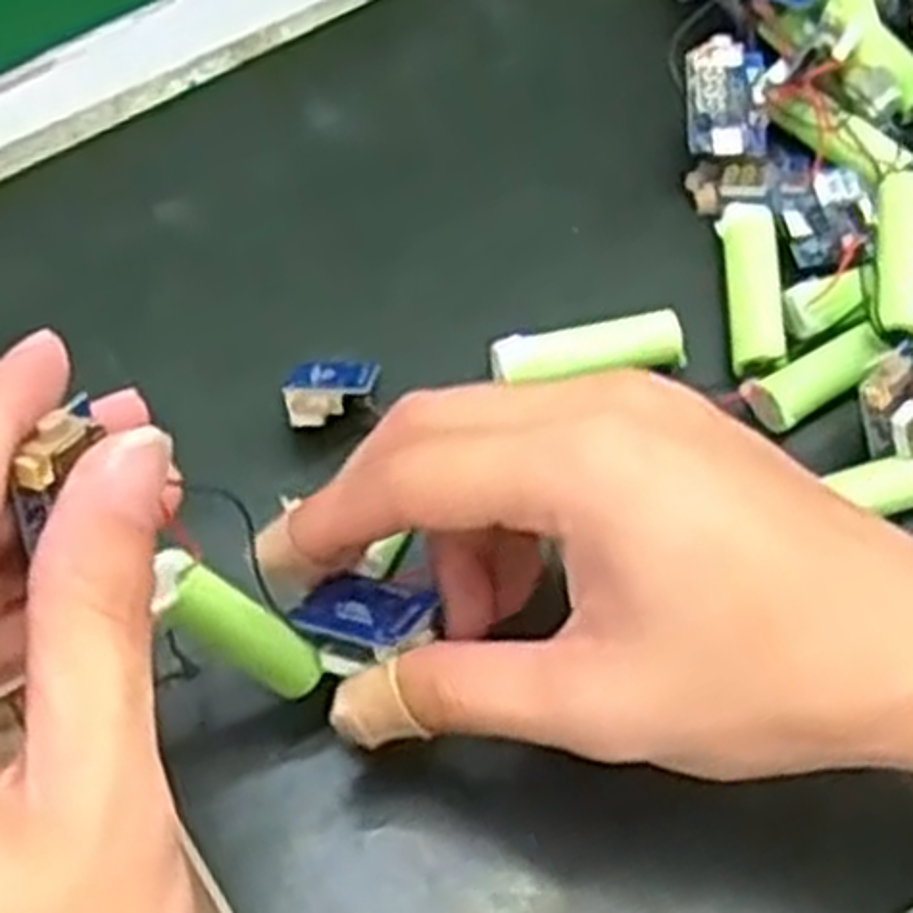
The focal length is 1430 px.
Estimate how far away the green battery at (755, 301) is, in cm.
38.6
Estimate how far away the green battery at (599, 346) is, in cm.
38.3
